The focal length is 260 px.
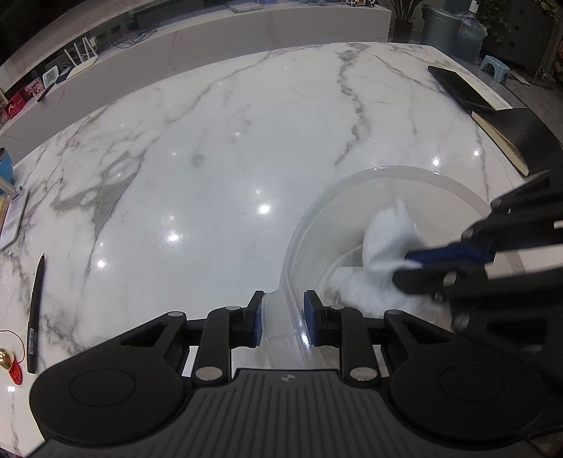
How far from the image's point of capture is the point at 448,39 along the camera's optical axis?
3.604ft

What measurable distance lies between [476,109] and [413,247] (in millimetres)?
347

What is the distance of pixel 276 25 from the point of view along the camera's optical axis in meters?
1.039

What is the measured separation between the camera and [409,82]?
35.7 cm

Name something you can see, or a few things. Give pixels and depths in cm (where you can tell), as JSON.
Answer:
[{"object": "black pen", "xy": [35, 314]}, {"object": "black notebook", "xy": [526, 134]}, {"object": "white marble table", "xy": [211, 141], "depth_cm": 28.6}, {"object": "cloth", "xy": [384, 243], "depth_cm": 15.1}, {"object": "clear plastic bowl", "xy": [355, 187]}]

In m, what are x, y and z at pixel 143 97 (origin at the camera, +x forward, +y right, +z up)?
(0.363, -0.249, 0.238)

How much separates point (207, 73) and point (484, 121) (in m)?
0.468

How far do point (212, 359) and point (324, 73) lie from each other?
42.7 cm

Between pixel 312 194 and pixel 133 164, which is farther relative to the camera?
pixel 133 164

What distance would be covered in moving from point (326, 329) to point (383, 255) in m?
0.074

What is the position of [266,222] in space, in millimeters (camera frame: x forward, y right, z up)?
(229, -17, 10)

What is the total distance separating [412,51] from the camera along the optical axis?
0.446 m

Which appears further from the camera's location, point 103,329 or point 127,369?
point 103,329

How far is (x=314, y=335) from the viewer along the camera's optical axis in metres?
0.096

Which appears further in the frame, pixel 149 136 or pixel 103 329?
pixel 149 136

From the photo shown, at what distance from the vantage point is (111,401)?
42 mm

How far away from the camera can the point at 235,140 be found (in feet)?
0.936

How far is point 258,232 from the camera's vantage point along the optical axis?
0.225m
